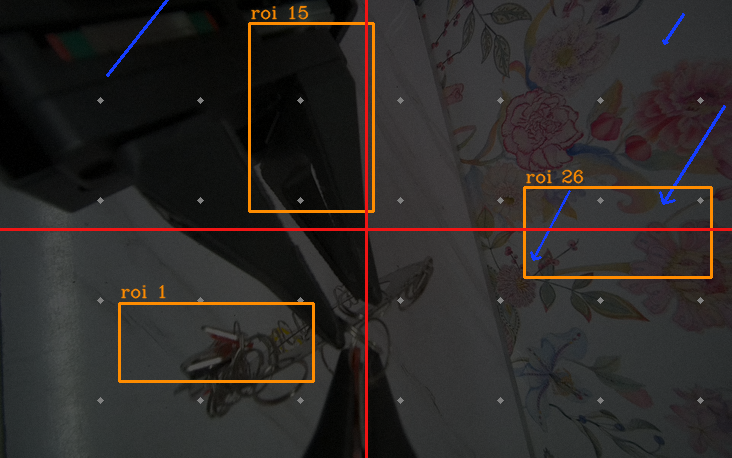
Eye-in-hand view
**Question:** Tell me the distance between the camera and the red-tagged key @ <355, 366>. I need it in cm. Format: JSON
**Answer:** {"estimate_cm": 8.3}

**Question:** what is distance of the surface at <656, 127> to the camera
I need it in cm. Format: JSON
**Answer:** {"estimate_cm": 38.0}

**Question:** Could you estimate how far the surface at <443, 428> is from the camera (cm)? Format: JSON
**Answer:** {"estimate_cm": 45.2}

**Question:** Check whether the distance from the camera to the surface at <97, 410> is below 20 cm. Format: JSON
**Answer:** {"estimate": false}

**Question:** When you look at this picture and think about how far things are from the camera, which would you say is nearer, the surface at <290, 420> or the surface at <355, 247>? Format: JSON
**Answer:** {"estimate": "surface at <355, 247>"}

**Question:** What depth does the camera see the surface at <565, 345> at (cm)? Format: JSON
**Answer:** {"estimate_cm": 51.6}

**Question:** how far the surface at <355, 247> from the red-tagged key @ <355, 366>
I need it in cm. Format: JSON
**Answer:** {"estimate_cm": 3.6}

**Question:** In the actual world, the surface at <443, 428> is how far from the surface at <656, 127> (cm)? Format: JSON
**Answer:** {"estimate_cm": 56.1}

